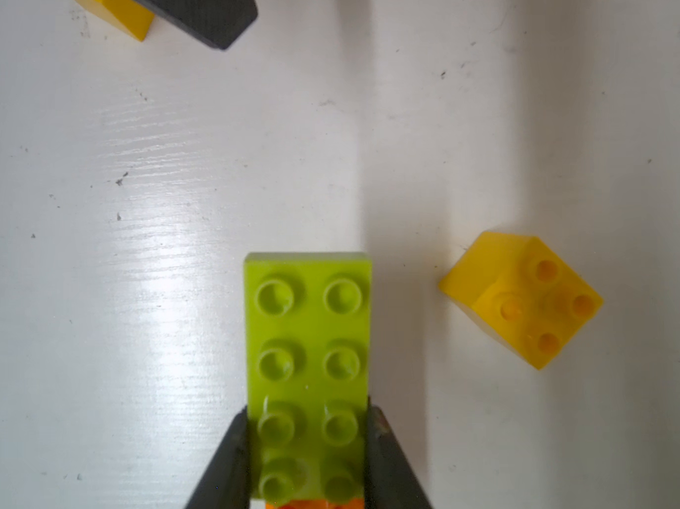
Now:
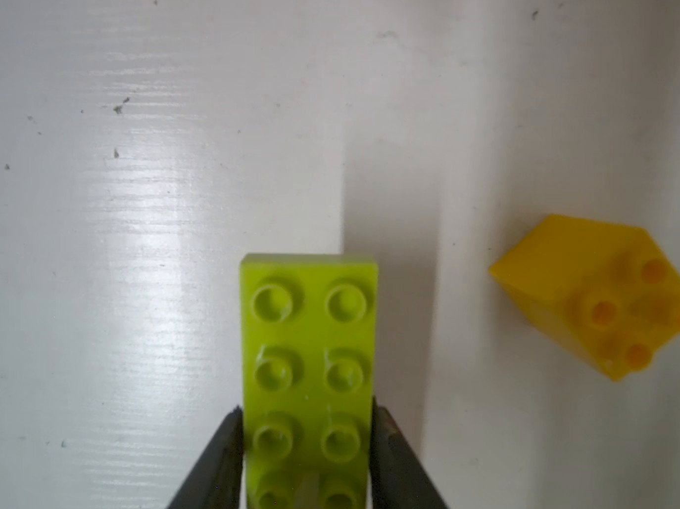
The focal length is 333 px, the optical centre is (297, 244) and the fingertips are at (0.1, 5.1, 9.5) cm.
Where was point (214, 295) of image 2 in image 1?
[204, 329]
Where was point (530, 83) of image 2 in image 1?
[448, 127]
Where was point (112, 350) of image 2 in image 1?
[119, 384]
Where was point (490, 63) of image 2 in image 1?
[413, 115]
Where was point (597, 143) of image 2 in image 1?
[513, 169]
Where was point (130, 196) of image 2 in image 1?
[131, 250]
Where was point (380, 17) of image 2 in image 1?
[319, 89]
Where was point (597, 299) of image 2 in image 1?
[512, 297]
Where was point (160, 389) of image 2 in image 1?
[161, 418]
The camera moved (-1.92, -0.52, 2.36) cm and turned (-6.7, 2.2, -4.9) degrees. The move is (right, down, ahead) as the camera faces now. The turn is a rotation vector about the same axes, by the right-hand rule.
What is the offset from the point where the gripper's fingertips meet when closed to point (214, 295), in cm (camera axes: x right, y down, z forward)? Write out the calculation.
Same point in image 1: (204, 329)
Lens distortion: small
Without the rotation = (204, 329) rotated by (6.7, -2.2, 4.9) degrees = (187, 281)
Shift in x = 187 - 214 = -27 px
Pixels from centre = 187 - 297 = -110 px
Depth = (focal length * move right - pixels from centre * move ahead) / shift = (333 * (-1.92) - (-110) * 2.36) / (-27) = (-639.36 - (-259.6)) / (-27) = -379.76 / (-27) = 14.1 cm
Right of the camera = (x - centre x) * depth / focal length = (214 - 297) * 14.1 / 333 = -3.5 cm
Down from the camera = (y - centre y) * depth / focal length = (295 - 244) * 14.1 / 333 = 2.2 cm
From the fingertips = (right, down, depth) - fingertips = (-3.5, 2.2, 14.1) - (0.1, 5.1, 9.5) = (-3.6, -2.9, 4.6) cm
Would closing now pinch that exact spot? no
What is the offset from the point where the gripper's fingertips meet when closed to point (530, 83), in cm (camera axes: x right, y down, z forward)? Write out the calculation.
Same point in image 1: (448, 127)
Lens distortion: small
Without the rotation = (448, 127) rotated by (6.7, -2.2, 4.9) degrees = (451, 97)
Shift in x = 451 - 530 = -79 px
Pixels from centre = 451 - 297 = 154 px
Depth = (focal length * move right - pixels from centre * move ahead) / shift = (333 * (-1.92) - 154 * 2.36) / (-79) = (-639.36 - 363.44) / (-79) = -1002.8 / (-79) = 12.7 cm
Right of the camera ≈ 8.9 cm
Down from the camera ≈ -5.7 cm
From the fingertips = (right, down, depth) - fingertips = (8.9, -5.7, 12.7) - (0.1, 5.1, 9.5) = (8.8, -10.8, 3.2) cm
Would closing now pinch that exact spot? no
